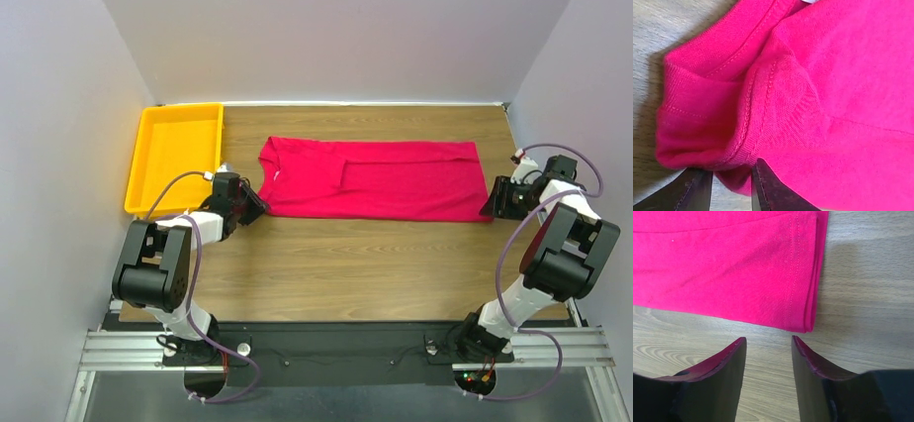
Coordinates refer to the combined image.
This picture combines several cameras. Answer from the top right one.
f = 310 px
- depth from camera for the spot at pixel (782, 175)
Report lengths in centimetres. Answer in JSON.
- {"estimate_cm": 18.4}
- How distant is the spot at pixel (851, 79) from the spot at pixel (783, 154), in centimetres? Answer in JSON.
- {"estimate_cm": 7.2}
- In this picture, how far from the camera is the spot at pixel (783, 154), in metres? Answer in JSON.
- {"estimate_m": 0.177}
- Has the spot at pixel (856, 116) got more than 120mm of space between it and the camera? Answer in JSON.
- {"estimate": true}
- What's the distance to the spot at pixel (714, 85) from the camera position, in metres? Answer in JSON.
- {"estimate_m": 0.142}
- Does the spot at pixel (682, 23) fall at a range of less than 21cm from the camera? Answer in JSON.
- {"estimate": true}
